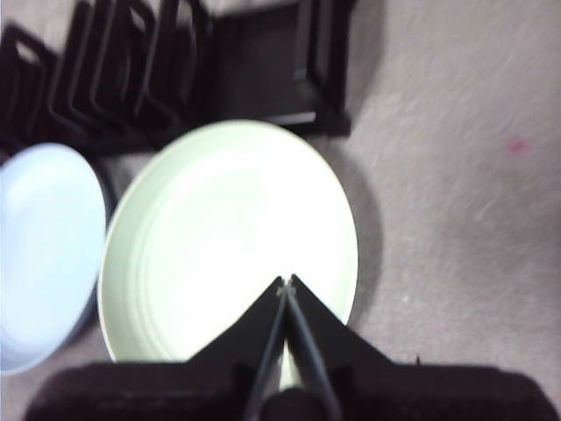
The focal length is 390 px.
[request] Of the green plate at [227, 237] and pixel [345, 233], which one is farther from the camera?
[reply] The green plate at [227, 237].
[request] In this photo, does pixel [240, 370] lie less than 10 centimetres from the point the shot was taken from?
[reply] Yes.
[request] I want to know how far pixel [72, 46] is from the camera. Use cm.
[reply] 30.3 centimetres.
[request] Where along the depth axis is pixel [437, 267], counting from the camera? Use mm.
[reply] 228 millimetres.
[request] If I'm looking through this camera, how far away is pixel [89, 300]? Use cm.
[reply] 30.8 centimetres.
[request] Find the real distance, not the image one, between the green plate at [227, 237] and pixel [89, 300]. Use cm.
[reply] 12.1 centimetres.
